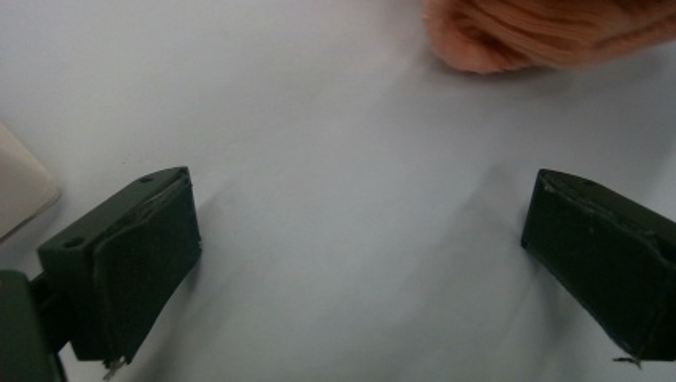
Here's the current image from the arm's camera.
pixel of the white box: (19, 191)
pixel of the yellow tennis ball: No yellow tennis ball in this image.
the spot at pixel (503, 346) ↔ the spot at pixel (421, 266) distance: 2.8 cm.
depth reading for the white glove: Not visible.
